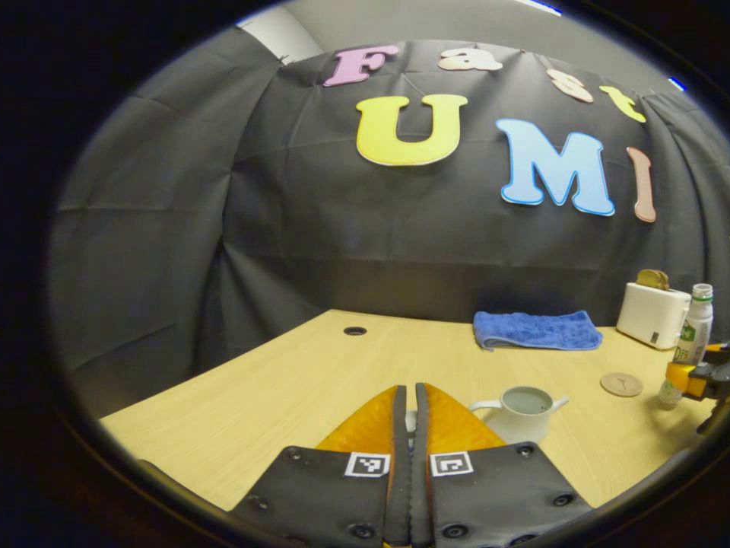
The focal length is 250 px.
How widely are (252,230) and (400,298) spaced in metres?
0.559

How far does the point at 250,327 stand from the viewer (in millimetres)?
819

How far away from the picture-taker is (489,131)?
1.815 feet

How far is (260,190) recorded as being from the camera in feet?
2.413

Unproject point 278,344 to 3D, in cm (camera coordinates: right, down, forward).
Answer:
(-19.4, 17.1, 48.5)

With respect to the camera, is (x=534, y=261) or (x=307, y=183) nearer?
(x=534, y=261)

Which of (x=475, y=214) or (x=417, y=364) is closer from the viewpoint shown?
(x=417, y=364)

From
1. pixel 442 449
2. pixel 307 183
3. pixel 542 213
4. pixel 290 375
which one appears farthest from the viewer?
pixel 307 183

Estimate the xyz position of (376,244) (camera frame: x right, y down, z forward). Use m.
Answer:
(0.032, -0.095, 0.681)

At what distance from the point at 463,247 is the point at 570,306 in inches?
15.61

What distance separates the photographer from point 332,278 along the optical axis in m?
0.740

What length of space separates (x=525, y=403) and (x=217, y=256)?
96.9cm

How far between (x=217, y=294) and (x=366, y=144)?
0.788 m

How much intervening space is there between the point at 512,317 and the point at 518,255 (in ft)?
0.651

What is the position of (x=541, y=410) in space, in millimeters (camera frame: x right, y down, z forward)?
(184, 172, 168)

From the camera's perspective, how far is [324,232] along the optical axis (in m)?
0.713

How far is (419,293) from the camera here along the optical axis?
668 millimetres

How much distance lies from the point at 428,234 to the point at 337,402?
52.3 cm

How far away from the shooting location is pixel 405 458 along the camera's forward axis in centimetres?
6.3

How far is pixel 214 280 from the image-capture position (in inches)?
30.66

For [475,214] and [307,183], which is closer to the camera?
[475,214]

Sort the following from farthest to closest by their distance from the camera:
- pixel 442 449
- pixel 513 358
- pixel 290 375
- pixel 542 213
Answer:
pixel 542 213 → pixel 513 358 → pixel 290 375 → pixel 442 449

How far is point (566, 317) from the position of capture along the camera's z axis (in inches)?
19.86
